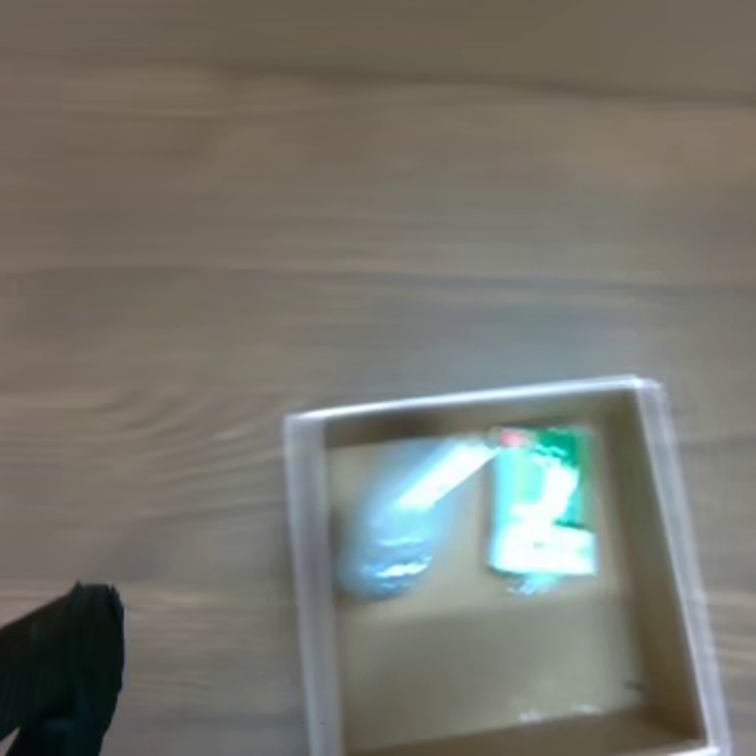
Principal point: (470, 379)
1. Estimate the camera-relative 3D coordinates of the green packet. Units: inches. Axes: x right, y up, z backward.
(1.9, -4.0, -17.2)
